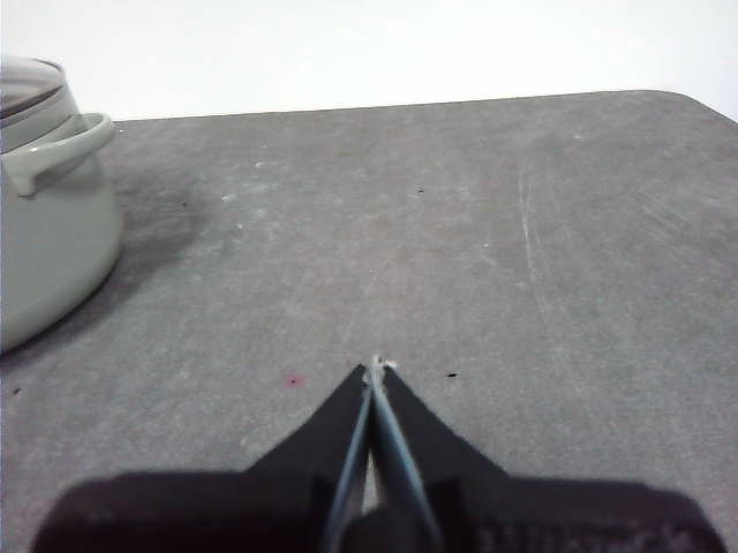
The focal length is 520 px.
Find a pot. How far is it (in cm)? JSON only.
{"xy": [46, 219], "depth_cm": 30.7}
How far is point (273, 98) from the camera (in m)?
0.72
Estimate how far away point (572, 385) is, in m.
0.28
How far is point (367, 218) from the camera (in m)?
0.46
